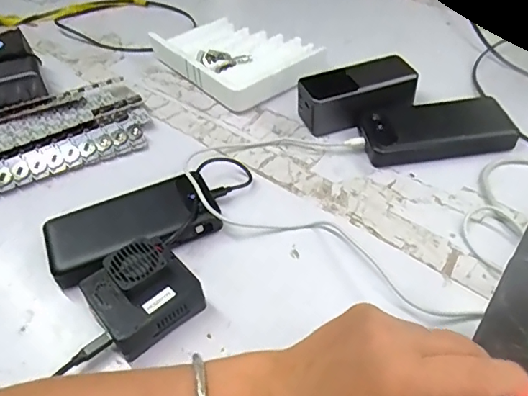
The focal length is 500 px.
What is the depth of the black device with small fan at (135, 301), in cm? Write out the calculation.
Opposite edges: (99, 323), (183, 263)
Physical size ≈ 8.3 cm
Size in the image = √((183 − 99)² + (323 − 263)²) = 103 px
Distance from the camera = focal length × physical size / size in the image = 500 × 8.3 / 103 = 40.3 cm
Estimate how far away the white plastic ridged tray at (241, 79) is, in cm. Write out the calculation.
Opposite edges: (148, 33), (304, 75)
Physical size ≈ 21.8 cm
Size in the image = √((304 − 148)² + (75 − 33)²) = 162 px
Distance from the camera = focal length × physical size / size in the image = 500 × 21.8 / 162 = 67.3 cm
